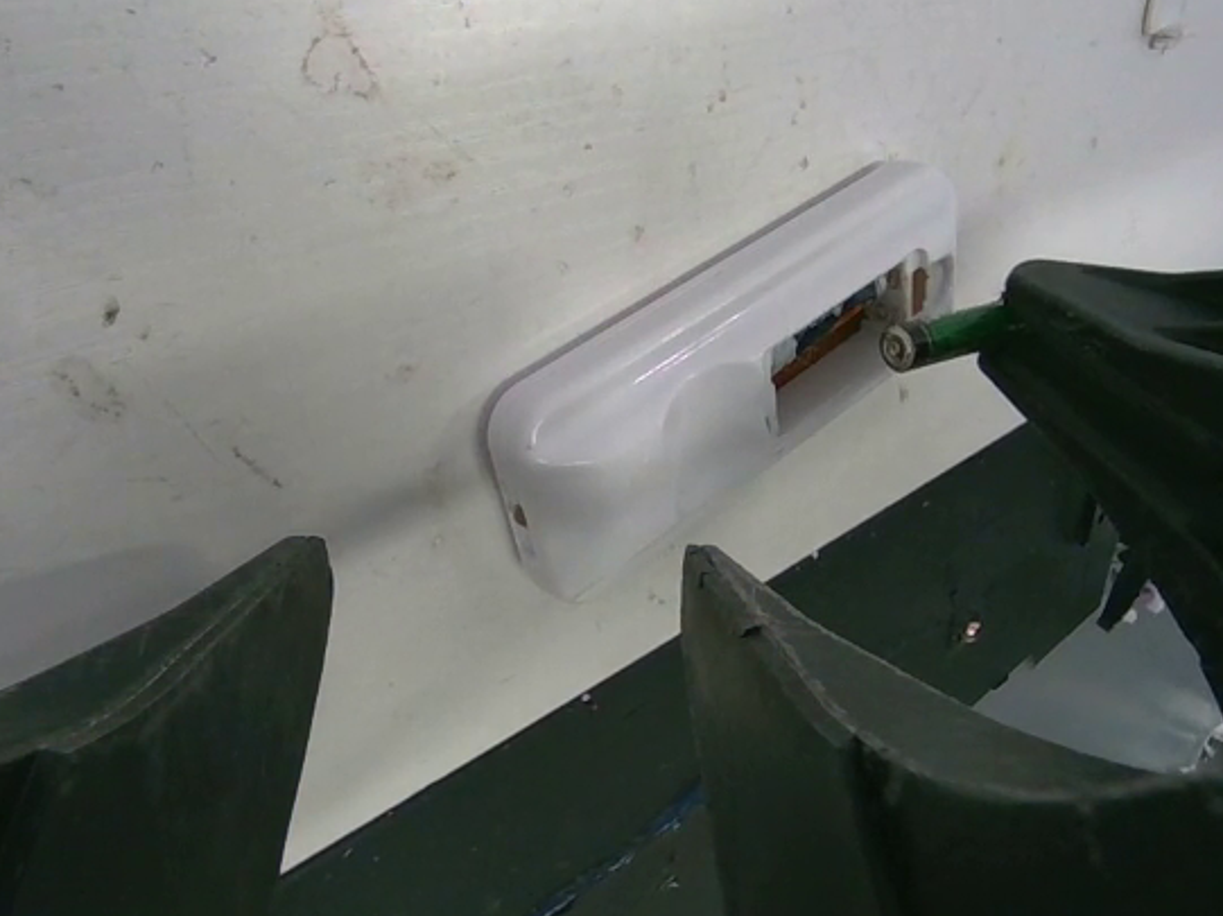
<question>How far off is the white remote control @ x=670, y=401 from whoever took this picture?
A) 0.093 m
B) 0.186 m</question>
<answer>B)</answer>
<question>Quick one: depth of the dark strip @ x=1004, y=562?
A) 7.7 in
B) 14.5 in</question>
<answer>B)</answer>
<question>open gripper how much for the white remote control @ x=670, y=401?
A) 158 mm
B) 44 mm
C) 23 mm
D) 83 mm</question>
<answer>B)</answer>
